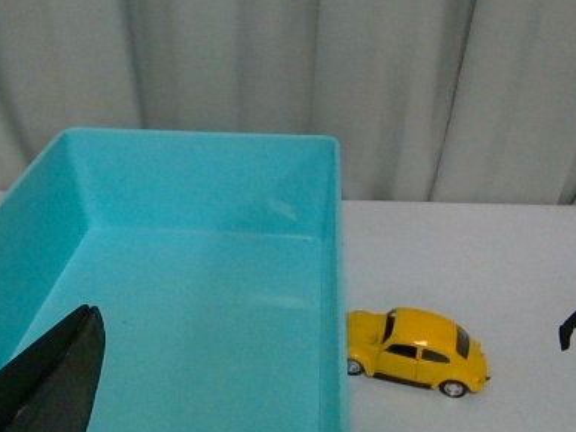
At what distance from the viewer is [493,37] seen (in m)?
0.485

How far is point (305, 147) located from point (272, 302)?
5.12 inches

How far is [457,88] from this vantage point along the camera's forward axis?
0.522m

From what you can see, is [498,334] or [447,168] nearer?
[498,334]

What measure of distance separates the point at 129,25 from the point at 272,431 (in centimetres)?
34.4

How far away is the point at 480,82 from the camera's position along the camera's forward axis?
1.678ft

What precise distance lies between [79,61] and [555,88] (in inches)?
16.45

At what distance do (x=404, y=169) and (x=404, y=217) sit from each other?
0.047 m

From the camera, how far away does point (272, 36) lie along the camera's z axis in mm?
504

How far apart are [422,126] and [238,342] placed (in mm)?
260

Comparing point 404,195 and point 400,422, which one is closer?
point 400,422

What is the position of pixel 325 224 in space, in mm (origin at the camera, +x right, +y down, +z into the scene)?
(33, 7, 523)

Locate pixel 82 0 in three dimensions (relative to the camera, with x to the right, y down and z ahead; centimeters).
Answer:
(-17.0, -17.8, 47.7)

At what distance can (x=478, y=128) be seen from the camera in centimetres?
54.3

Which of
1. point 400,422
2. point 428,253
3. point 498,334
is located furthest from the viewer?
point 428,253

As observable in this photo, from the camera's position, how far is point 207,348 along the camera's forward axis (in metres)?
0.436

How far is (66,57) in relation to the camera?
1.663 feet

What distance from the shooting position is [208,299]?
0.480 m

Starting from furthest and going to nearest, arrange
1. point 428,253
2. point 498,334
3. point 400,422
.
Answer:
1. point 428,253
2. point 498,334
3. point 400,422

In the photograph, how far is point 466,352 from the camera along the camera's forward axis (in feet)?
1.315

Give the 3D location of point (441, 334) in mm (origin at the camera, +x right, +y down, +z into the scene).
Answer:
(102, 78, 398)

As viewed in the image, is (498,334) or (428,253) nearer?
(498,334)
